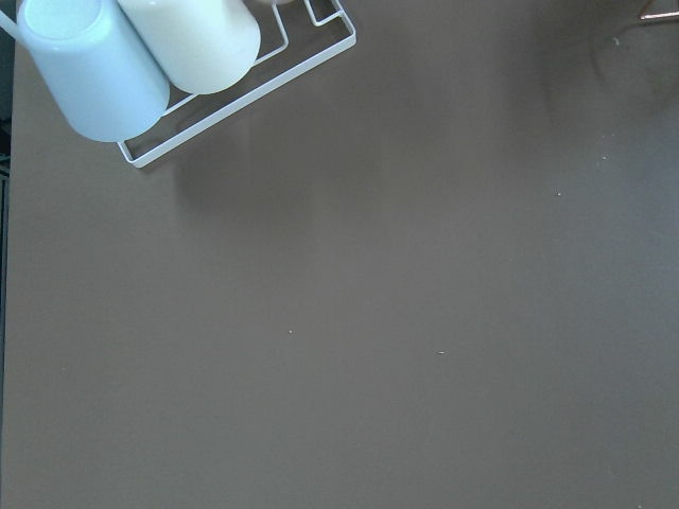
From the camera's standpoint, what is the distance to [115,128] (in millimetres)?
339

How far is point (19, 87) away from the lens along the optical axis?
1.511 ft

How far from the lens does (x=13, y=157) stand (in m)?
0.45

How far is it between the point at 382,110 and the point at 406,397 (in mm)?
243

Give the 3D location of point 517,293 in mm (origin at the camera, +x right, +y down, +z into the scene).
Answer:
(143, 29, 399)

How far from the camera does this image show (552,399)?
385 mm

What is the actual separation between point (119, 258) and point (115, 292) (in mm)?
30

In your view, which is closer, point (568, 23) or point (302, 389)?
point (302, 389)

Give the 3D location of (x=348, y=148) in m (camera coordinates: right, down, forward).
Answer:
(0.007, -0.094, 0.429)

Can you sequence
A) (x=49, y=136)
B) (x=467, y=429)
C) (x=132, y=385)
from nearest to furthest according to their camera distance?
(x=467, y=429) → (x=132, y=385) → (x=49, y=136)

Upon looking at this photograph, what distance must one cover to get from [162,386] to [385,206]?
23.9 centimetres

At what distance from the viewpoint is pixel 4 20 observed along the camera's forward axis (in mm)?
315

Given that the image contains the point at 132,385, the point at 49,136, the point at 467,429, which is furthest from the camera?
the point at 49,136

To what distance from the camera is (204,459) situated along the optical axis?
0.40 meters

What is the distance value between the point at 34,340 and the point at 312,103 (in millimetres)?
317

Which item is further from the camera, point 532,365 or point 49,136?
point 49,136

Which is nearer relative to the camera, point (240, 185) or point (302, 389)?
point (302, 389)

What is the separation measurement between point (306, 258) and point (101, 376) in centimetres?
19.9

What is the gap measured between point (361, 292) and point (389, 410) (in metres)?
0.10

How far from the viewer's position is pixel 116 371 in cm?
41.5

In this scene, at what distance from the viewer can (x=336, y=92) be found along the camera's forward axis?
0.44m

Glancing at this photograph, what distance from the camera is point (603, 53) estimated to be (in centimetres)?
42.4

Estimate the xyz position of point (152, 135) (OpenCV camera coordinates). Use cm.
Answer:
(-16.8, -11.0, 44.2)
